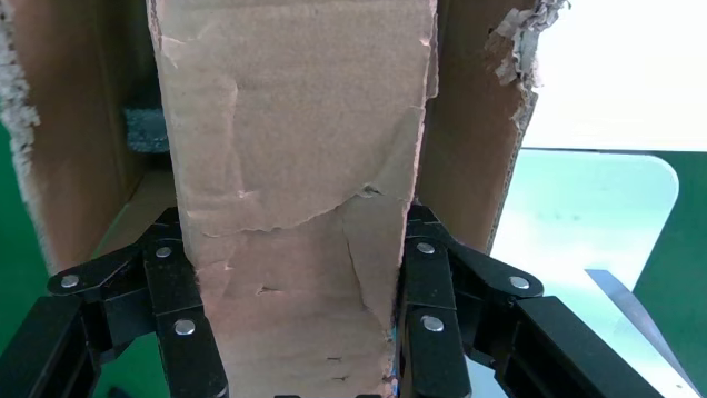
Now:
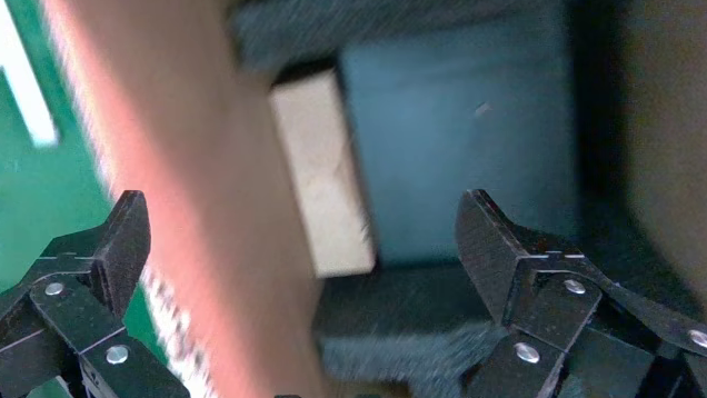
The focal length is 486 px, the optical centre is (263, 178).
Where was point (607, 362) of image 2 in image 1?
on the gripper
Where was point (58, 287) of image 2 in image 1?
on the gripper
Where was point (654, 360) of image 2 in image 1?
on the gripper
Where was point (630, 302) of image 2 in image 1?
on the gripper
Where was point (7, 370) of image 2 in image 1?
on the gripper
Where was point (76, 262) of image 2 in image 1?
on the gripper
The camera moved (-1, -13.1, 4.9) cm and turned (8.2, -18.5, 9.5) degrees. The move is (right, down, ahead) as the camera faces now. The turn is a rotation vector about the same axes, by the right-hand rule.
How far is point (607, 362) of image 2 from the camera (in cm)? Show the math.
Same point in image 1: it moves with the camera, so can't triangulate
Estimated depth ~ 9.9 cm
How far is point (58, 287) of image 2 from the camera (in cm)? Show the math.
Same point in image 1: it moves with the camera, so can't triangulate
Estimated depth ~ 10.9 cm
